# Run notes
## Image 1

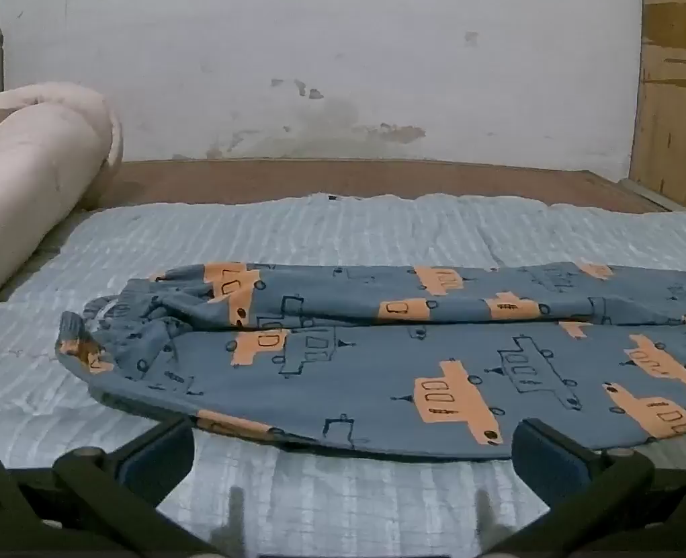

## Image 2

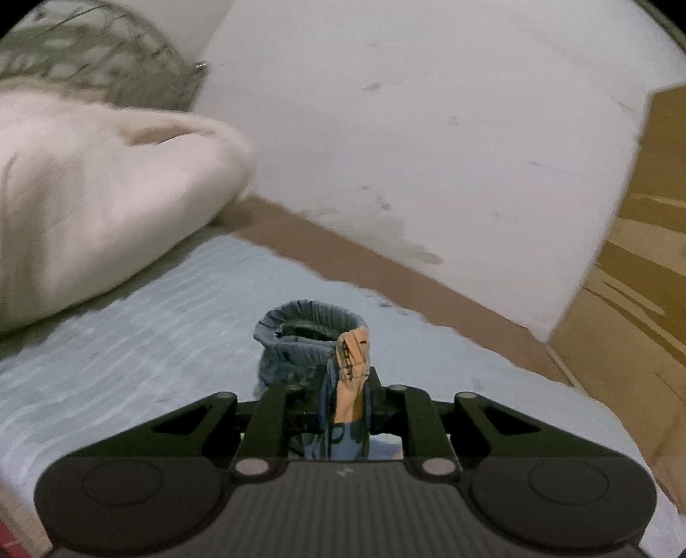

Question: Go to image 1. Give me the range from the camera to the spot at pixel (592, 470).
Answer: 8.8 centimeters

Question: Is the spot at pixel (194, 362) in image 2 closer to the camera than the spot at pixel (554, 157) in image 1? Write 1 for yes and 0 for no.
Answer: 1

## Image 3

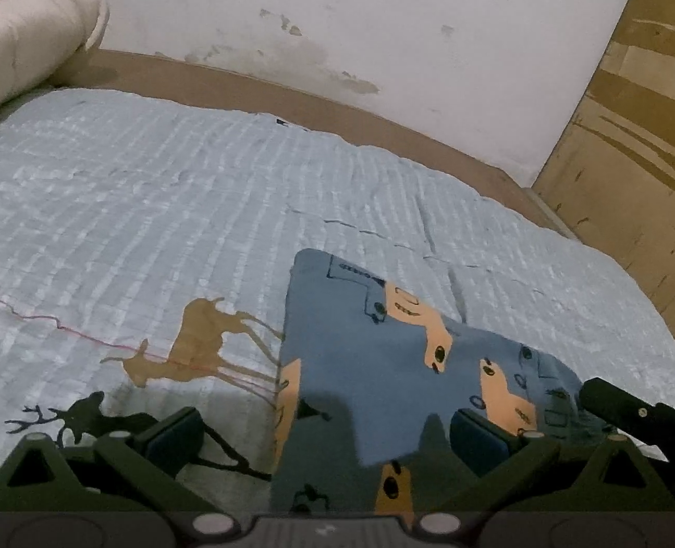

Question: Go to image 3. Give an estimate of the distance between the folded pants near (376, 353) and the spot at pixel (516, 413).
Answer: 8.2 centimeters

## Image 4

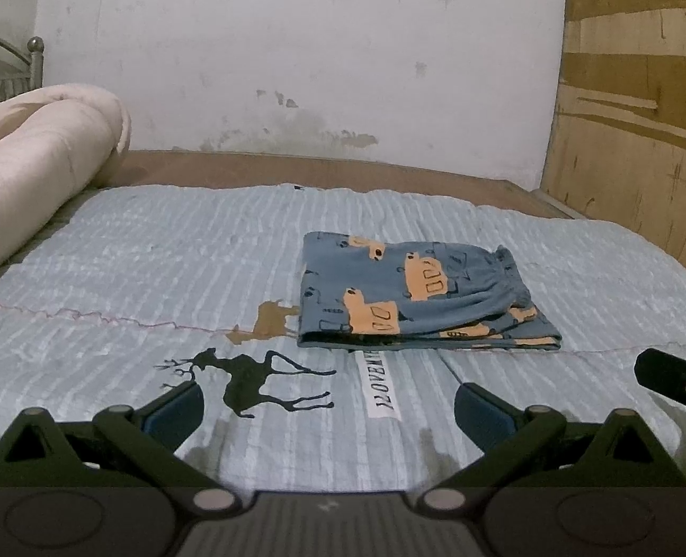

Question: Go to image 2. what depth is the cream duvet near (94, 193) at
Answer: 25.3 centimeters

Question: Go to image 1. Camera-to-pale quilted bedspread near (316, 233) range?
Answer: 63.0 centimeters

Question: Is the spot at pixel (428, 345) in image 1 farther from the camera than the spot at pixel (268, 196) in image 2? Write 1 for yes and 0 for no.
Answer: 0

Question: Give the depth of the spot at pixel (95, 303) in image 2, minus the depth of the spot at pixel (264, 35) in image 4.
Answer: -97.0 centimeters

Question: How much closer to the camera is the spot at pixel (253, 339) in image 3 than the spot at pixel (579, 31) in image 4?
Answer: 92.4 centimeters

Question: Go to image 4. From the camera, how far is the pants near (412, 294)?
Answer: 33.9 centimeters

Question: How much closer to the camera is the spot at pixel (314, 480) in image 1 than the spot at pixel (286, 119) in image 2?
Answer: 110.7 centimeters

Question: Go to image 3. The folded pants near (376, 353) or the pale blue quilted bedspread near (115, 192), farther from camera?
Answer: The pale blue quilted bedspread

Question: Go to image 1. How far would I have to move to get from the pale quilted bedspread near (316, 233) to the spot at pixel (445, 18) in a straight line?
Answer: 111.0 centimeters

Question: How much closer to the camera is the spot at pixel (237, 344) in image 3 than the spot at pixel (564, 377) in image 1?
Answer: 11.6 centimeters

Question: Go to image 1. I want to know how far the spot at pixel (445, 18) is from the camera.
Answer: 137.1 centimeters

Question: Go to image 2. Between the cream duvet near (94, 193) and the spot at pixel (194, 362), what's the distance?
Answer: 22.1 centimeters

